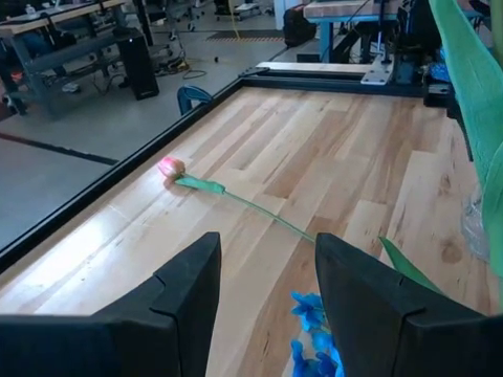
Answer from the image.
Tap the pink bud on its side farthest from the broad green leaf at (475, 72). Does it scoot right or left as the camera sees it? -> right
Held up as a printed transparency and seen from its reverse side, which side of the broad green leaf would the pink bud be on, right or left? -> right
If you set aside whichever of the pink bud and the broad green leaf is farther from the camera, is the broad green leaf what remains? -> yes
